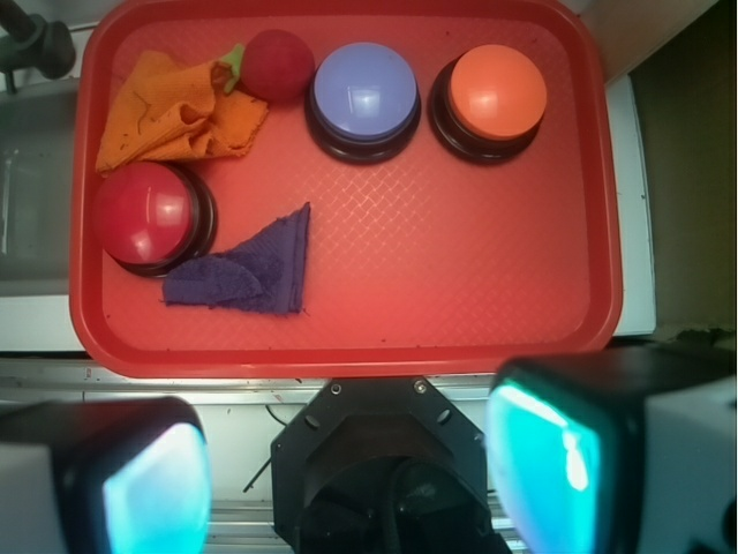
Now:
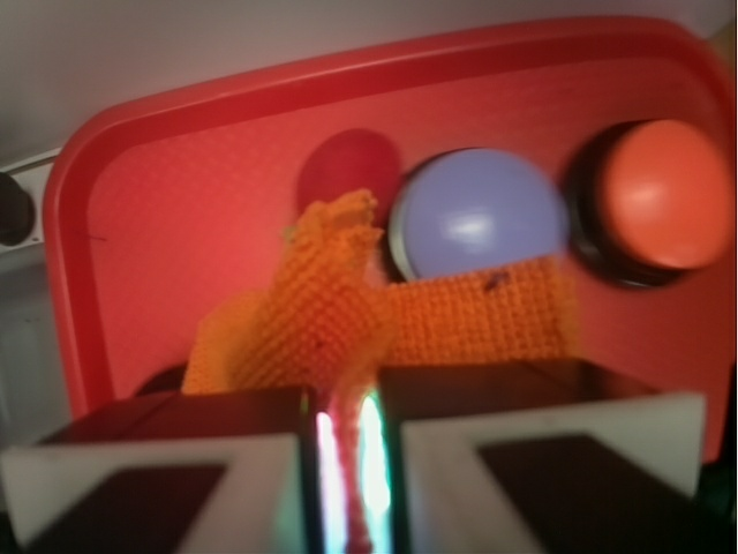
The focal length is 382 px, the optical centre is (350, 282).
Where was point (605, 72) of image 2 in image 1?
[476, 25]
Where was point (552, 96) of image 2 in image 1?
[436, 34]
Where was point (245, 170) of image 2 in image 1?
[225, 46]
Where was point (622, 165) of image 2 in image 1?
[459, 66]
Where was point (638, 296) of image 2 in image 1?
[475, 169]
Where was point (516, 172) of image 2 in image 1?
[390, 60]
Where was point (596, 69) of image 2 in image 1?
[470, 22]
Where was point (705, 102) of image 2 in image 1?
[549, 54]
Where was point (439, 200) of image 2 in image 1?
[339, 66]
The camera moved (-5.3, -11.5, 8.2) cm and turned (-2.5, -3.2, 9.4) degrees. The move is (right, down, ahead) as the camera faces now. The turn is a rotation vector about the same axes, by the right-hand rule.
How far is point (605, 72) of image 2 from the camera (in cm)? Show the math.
Same point in image 1: (476, 25)
Lens distortion: too large to triangulate
Estimated depth ≈ 18.0 cm
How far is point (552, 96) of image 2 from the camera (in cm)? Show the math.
Same point in image 1: (436, 34)
Lens distortion: too large to triangulate
Estimated depth ≈ 18.1 cm
